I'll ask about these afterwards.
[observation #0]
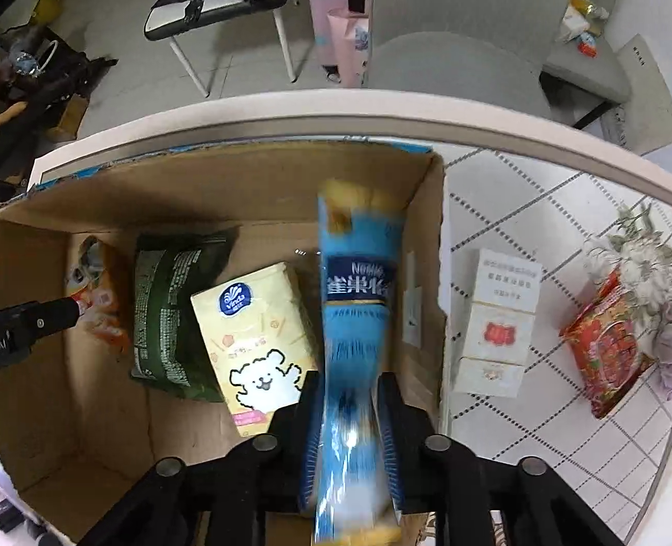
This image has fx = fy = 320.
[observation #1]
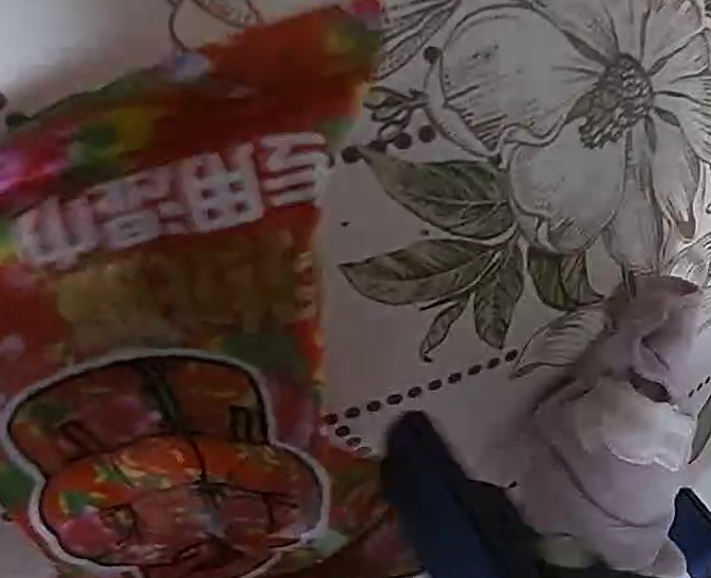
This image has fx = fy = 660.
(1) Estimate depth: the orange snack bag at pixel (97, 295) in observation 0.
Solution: 7.3 in
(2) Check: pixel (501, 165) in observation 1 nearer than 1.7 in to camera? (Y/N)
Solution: N
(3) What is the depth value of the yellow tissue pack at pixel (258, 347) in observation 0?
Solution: 6.7 in
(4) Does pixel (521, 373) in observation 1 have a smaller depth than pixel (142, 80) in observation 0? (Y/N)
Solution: Y
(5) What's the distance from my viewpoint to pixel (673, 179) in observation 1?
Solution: 5.0 in
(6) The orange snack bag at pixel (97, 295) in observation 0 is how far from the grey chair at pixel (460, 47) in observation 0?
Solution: 29.0 in
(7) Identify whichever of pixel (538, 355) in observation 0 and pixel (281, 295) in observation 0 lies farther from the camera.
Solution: Pixel (538, 355) in observation 0
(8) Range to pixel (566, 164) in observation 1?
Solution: 4.4 in
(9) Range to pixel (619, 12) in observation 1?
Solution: 4.0 in
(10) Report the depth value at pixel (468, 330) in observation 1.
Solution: 4.8 in
